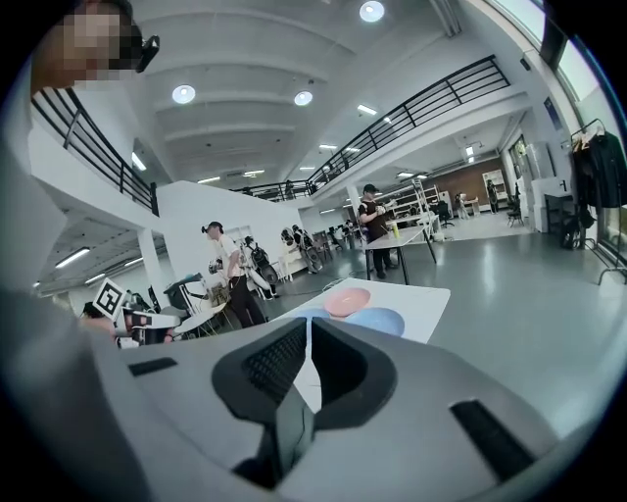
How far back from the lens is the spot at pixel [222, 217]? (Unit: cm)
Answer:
357.1 cm.
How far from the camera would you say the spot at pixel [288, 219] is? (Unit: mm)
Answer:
4737 mm.
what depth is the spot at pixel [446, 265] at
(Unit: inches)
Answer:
80.1 in.
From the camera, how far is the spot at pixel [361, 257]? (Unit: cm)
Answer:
434.6 cm.
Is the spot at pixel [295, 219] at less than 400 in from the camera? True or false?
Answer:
True.
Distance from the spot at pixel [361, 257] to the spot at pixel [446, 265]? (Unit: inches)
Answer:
96.8 in.
